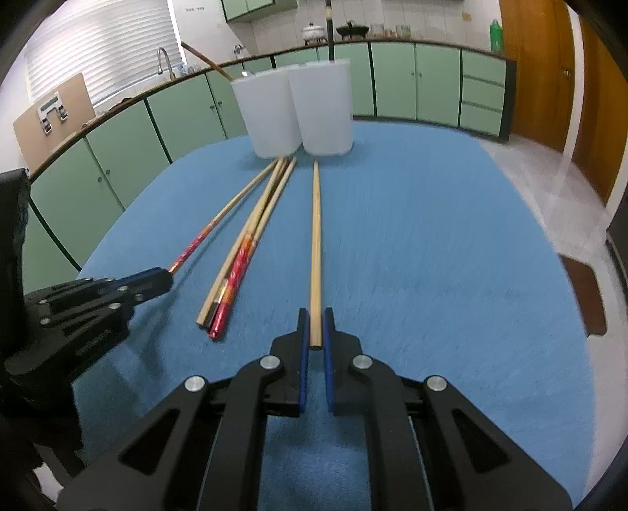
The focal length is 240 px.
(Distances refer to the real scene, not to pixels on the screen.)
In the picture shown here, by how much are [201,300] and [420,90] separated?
205.7 cm

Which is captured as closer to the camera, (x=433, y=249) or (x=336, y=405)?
(x=336, y=405)

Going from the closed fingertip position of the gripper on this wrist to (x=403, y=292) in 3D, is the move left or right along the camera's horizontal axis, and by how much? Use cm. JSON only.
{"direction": "right", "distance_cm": 5.7}

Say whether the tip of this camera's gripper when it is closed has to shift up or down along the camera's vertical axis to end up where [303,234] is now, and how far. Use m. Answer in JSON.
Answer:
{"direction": "up", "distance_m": 0.056}

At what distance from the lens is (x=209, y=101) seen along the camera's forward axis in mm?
1284

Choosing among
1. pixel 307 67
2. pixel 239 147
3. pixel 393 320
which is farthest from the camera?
pixel 239 147

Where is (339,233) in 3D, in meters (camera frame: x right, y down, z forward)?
(0.020, -0.020, 0.198)

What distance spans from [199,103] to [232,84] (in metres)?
1.45

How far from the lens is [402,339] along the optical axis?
0.13 metres

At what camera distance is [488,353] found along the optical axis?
0.11 metres

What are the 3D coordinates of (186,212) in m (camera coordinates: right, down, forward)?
(-0.160, -0.057, 0.267)

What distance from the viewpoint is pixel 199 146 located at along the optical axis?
54.22 inches

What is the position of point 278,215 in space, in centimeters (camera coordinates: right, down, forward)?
(-3.4, -4.0, 22.7)

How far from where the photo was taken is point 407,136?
32.0cm

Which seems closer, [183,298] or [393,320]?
[393,320]

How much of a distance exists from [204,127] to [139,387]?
1.70 m

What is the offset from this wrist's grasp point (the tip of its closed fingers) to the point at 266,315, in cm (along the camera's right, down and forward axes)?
(-3.4, 0.2, 2.7)

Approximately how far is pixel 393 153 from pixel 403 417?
0.30m

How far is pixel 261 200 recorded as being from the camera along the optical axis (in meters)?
0.24

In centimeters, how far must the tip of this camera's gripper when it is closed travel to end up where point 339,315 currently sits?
2.4

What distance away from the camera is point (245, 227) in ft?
0.70

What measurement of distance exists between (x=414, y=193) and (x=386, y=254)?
0.09 metres

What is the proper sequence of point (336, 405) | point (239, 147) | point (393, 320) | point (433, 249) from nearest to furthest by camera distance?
point (336, 405), point (393, 320), point (433, 249), point (239, 147)

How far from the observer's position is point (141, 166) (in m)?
1.07

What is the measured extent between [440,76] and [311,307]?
6.656ft

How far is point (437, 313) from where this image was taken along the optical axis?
0.14 m

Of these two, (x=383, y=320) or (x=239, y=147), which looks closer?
(x=383, y=320)
